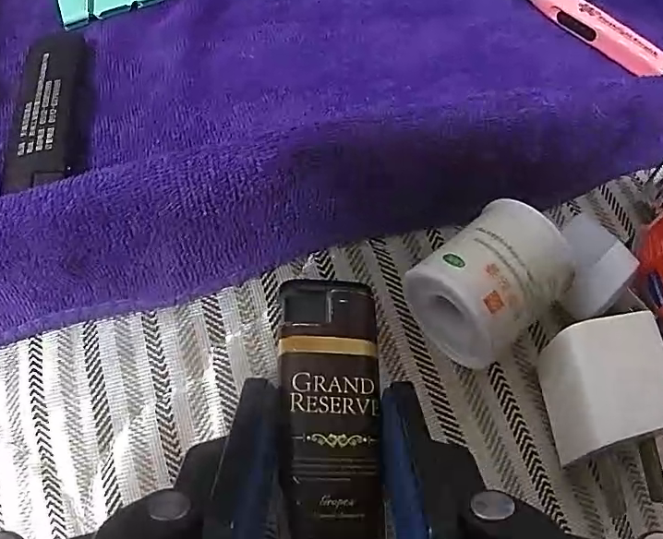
Prompt: How far is point 22,400 from me, looking through this camera? In m, please.
Response: roughly 0.122 m

Prompt: Point 71,71 vs point 228,323, which is nearer the lens?
Response: point 228,323

Prompt: Give me the range from the camera to point 424,117. In m, please.
Response: roughly 0.125 m

Prompt: Report the point-to-point distance between point 424,117 and point 22,400. In m, please.
Response: roughly 0.118 m

Prompt: Work out which of point 415,403 and point 241,497 is closer to the camera.
Response: point 241,497

